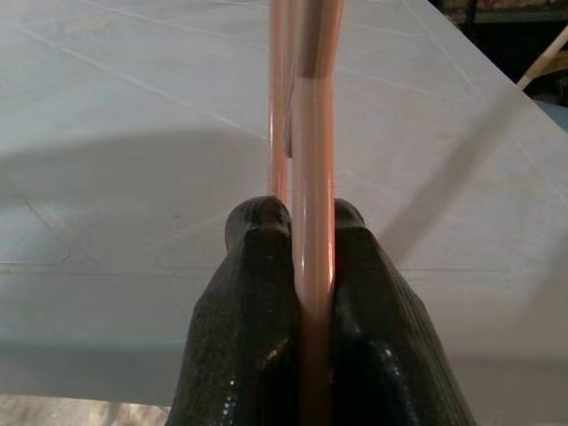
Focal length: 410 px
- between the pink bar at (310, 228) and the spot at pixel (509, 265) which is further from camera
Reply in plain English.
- Of the pink bar at (310, 228) and the spot at pixel (509, 265), the more remote from the camera is the spot at pixel (509, 265).
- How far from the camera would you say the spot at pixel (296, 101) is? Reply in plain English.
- In camera coordinates, the spot at pixel (296, 101) has a depth of 70 mm.
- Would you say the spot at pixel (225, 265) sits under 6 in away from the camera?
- yes
